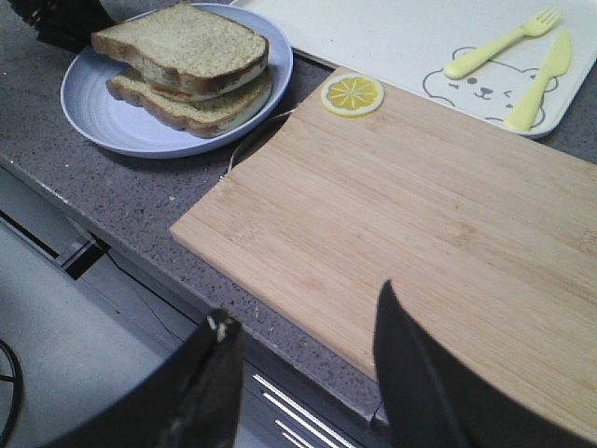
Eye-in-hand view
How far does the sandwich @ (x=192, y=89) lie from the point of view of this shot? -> 0.390 meters
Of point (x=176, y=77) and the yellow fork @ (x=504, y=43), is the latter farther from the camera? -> yep
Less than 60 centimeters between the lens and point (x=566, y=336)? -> yep
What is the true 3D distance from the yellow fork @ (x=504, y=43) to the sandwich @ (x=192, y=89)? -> 0.314 meters
